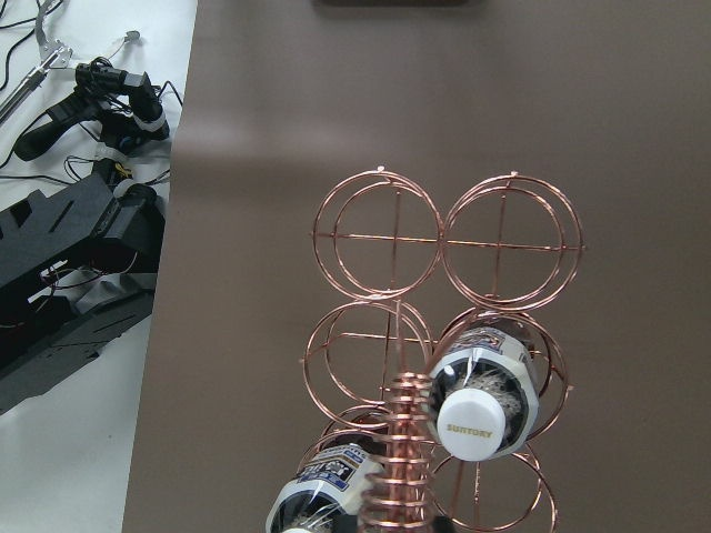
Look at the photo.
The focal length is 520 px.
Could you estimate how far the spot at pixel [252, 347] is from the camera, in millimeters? 596 mm
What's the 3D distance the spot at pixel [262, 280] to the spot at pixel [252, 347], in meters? 0.078 m
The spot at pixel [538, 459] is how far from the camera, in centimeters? 55.2 cm
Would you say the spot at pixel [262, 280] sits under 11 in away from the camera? No
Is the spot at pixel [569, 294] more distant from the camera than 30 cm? Yes
